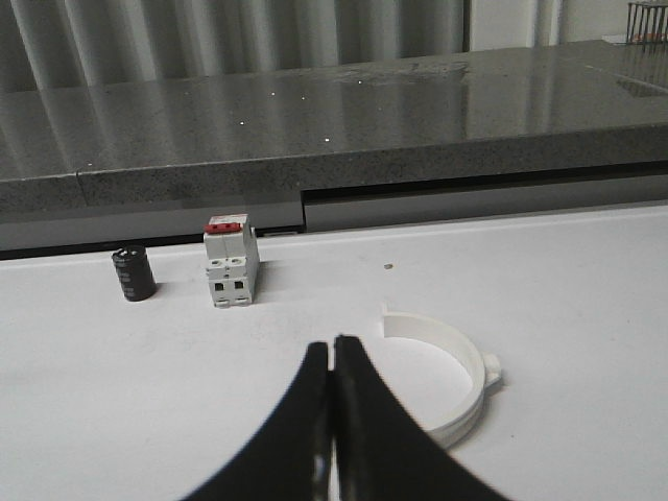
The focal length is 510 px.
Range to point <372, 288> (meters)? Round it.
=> 0.48 meters.
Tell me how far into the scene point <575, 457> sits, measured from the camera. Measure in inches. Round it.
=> 12 inches.
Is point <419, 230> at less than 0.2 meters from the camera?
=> No.
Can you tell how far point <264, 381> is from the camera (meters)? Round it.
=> 0.38 meters.
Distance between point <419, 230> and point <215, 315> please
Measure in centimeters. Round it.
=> 24 centimeters.
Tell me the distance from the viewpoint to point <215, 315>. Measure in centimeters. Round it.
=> 46 centimeters.
